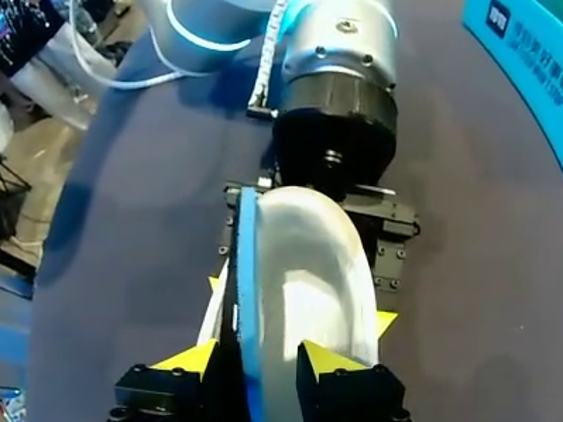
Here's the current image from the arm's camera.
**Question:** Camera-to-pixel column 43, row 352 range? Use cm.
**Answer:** About 21.4 cm.

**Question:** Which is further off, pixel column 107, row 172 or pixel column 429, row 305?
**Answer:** Pixel column 107, row 172.

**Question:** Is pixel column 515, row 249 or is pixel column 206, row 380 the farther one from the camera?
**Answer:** Pixel column 515, row 249.

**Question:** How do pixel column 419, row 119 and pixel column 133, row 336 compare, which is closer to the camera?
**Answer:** Pixel column 133, row 336.

